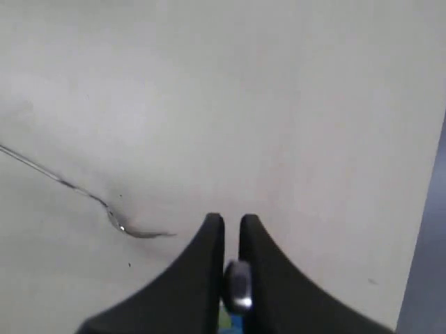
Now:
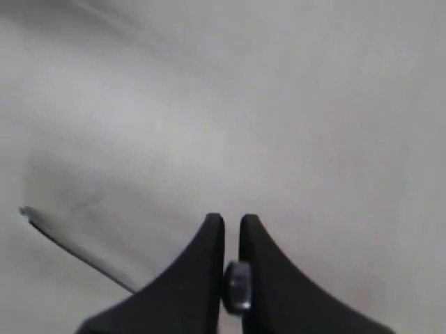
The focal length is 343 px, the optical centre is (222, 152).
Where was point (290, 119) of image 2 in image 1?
[196, 42]
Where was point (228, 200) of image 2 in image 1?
[147, 112]
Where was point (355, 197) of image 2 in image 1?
[262, 109]
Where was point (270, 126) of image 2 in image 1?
[179, 49]
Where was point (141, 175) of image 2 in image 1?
[64, 91]
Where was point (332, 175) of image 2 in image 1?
[240, 91]
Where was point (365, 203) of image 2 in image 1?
[272, 114]
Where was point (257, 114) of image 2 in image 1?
[165, 37]
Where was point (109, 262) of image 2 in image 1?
[45, 167]
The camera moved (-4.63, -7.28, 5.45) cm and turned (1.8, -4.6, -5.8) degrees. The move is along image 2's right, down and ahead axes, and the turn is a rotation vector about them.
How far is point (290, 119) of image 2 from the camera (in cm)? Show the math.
Same point in image 1: (196, 42)
Lens distortion: small
Without the rotation = (196, 42) rotated by (-1.8, 4.6, 5.8) degrees = (234, 53)
Disparity in y = 53 − 119 = -66 px
Pixels from centre = 53 − 152 = -99 px
Depth = (focal length × move down − pixels from centre × move ahead) / disparity = (343 × (-7.28) − (-99) × 5.45) / (-66) = (-2497.04 − (-539.55)) / (-66) = -1957.49 / (-66) = 29.7 cm
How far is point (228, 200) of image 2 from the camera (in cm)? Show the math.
Same point in image 1: (147, 112)
Lens distortion: small
Without the rotation = (147, 112) rotated by (-1.8, 4.6, 5.8) degrees = (179, 117)
Disparity in y = 117 − 200 = -83 px
Pixels from centre = 117 − 152 = -35 px
Depth = (focal length × move down − pixels from centre × move ahead) / disparity = (343 × (-7.28) − (-35) × 5.45) / (-83) = (-2497.04 − (-190.75)) / (-83) = -2306.29 / (-83) = 27.8 cm
